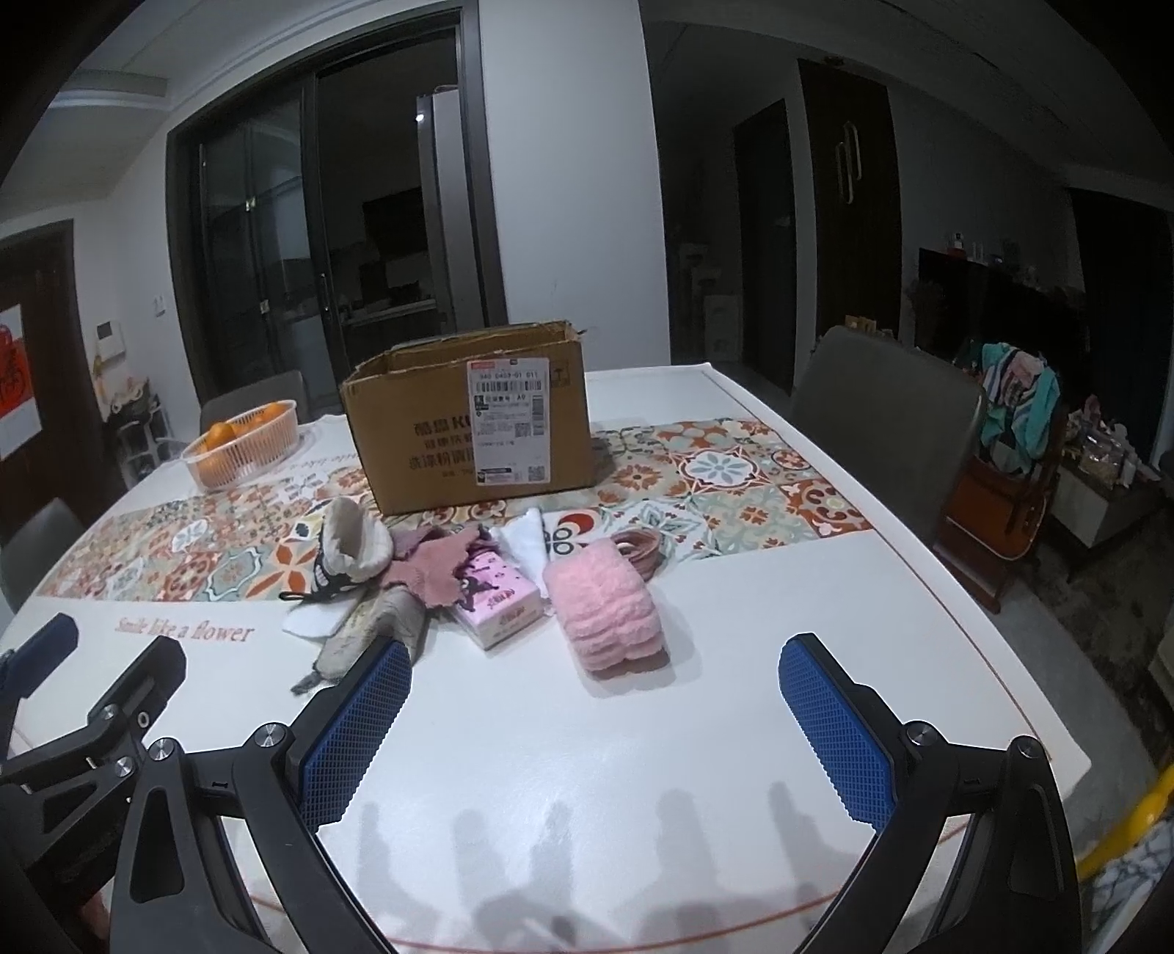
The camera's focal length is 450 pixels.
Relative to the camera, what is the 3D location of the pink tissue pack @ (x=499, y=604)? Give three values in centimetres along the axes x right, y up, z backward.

(-6.1, -6.4, -28.4)

